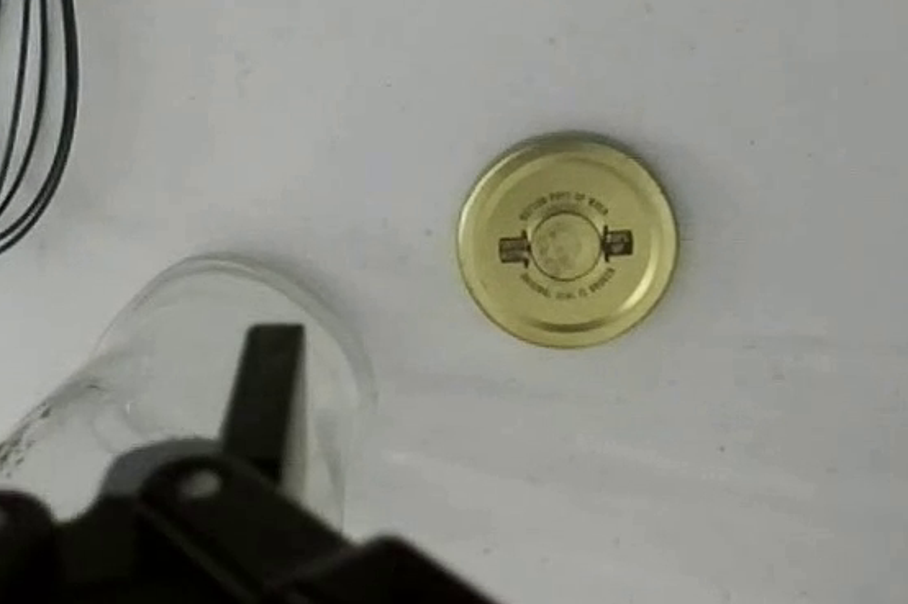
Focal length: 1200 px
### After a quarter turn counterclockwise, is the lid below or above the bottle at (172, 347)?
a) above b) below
a) above

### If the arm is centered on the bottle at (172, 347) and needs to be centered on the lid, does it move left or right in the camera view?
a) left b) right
b) right

